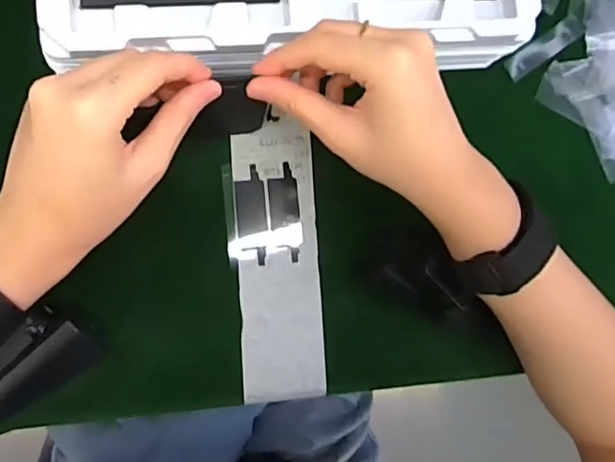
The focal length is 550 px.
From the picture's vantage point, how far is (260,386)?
0.339m

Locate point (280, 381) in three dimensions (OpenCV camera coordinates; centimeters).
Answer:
(-1.7, 9.0, 34.1)

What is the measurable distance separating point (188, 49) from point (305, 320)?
0.174 meters

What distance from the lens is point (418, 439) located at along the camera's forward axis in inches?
44.92

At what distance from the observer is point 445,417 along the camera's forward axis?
1113 millimetres

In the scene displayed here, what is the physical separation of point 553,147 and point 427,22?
0.447ft

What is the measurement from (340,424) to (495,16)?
38.2cm

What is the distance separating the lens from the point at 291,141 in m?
0.342

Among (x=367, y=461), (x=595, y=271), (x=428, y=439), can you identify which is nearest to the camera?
(x=595, y=271)

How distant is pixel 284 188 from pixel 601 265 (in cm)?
21.5

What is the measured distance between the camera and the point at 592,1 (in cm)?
39.3

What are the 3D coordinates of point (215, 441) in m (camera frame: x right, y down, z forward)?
(-0.082, 0.181, 0.490)

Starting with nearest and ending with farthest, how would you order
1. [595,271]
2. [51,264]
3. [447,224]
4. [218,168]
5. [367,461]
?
[51,264] → [447,224] → [218,168] → [595,271] → [367,461]

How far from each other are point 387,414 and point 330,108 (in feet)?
3.321

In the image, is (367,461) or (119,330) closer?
(119,330)

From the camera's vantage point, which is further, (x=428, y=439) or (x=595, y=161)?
(x=428, y=439)

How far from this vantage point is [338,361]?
1.138ft

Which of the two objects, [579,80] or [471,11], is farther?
[579,80]

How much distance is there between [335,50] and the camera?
250 mm

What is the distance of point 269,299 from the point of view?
1.115ft

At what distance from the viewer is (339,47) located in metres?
0.250

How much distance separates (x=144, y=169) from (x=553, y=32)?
11.71 inches

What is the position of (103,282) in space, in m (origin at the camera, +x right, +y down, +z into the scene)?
(-0.117, 0.029, 0.309)
